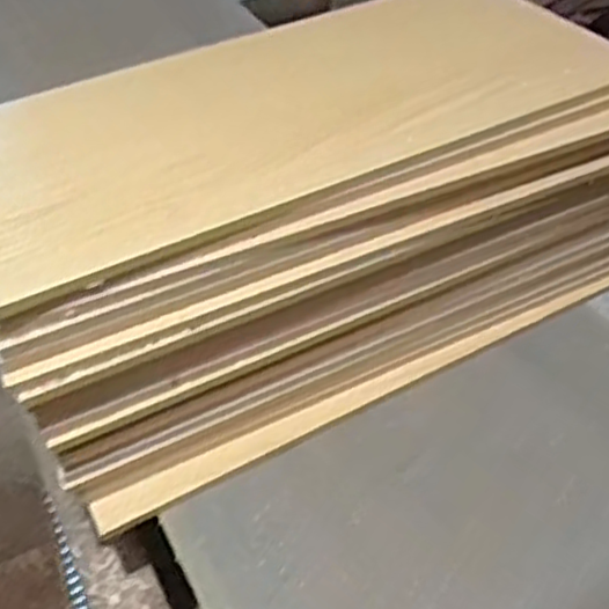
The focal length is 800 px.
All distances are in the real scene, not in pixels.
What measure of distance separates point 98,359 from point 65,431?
0.060m

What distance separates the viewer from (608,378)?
601mm

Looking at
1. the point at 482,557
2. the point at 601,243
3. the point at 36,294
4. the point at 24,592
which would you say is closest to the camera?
the point at 36,294

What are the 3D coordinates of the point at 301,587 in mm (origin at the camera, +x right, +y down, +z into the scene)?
(-1, 178, 515)

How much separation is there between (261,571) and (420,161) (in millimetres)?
286

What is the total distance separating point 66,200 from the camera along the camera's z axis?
51.8 cm

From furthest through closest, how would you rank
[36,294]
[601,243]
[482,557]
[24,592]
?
[24,592], [601,243], [482,557], [36,294]

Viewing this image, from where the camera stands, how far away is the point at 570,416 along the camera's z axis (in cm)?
58.8

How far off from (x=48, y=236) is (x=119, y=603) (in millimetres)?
284

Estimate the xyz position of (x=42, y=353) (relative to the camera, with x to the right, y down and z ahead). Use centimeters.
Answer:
(-15.3, 2.8, 48.0)

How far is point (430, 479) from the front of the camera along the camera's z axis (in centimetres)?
56.1

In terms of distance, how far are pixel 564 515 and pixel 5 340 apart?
0.376 m

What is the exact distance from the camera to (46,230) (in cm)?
50.2

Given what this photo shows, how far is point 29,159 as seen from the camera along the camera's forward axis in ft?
1.748

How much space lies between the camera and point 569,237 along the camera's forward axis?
0.634 metres

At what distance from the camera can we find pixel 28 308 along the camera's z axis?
0.464 metres

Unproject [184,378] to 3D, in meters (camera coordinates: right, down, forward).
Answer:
(-0.080, 0.049, 0.545)

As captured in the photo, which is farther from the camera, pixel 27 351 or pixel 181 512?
pixel 181 512

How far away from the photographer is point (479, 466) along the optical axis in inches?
22.36

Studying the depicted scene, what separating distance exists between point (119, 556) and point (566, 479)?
33.9 cm

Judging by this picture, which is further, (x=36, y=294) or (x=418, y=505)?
(x=418, y=505)

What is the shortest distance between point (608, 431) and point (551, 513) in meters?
0.079
